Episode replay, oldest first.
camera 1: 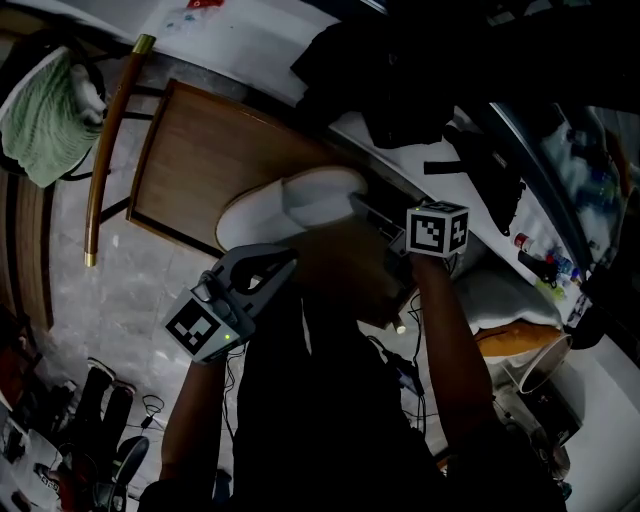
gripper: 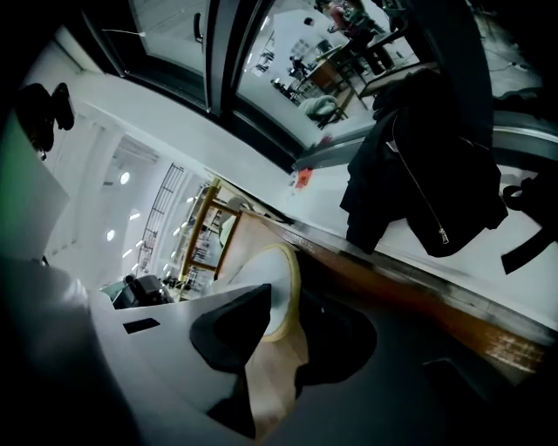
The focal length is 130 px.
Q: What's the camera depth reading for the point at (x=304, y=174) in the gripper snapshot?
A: 0.784 metres from the camera.
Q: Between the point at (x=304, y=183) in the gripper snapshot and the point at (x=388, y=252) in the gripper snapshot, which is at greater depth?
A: My answer is the point at (x=304, y=183) in the gripper snapshot.
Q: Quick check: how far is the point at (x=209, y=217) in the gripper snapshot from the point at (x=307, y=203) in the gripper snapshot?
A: approx 1.736 metres
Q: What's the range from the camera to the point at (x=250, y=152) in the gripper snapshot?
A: Somewhere near 0.754 metres.
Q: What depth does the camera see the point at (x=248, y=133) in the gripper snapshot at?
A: Looks like 0.712 metres.
